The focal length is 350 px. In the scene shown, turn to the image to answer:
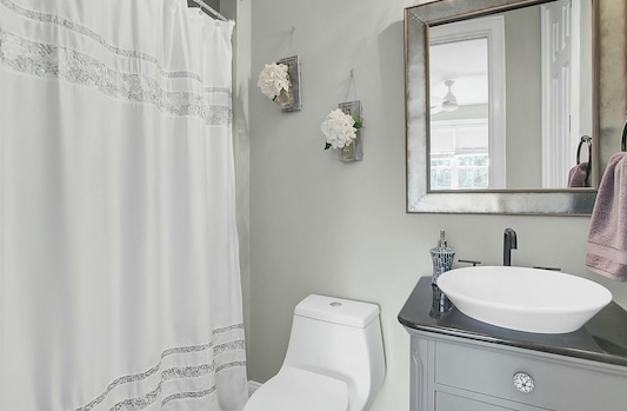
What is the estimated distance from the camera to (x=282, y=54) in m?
1.83

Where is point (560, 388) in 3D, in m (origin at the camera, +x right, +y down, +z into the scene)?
(0.61, 0.45, 0.91)

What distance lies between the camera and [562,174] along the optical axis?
131 cm

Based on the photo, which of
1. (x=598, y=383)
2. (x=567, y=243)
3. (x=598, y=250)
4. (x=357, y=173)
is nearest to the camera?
(x=598, y=383)

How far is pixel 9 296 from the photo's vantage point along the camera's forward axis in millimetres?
899

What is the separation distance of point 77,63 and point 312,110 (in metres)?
1.02

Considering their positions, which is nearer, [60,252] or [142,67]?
[60,252]

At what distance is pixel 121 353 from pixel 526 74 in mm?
1813

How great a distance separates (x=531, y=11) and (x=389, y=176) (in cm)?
81

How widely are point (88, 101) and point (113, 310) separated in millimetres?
692

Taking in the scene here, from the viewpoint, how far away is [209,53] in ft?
5.22

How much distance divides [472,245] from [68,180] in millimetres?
1471

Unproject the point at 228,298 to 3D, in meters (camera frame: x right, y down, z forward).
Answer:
(-0.41, 0.45, 1.68)

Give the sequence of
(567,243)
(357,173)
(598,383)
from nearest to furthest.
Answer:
(598,383) → (567,243) → (357,173)

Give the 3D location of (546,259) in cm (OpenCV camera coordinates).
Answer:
(86, 20, 134)

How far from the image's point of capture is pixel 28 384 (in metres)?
0.96

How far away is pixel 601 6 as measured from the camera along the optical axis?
121 centimetres

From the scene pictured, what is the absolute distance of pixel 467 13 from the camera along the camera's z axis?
4.60 feet

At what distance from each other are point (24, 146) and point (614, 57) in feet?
6.14

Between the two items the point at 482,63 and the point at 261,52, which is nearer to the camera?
the point at 482,63

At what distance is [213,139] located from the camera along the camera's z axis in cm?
162

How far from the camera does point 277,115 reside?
1.86m
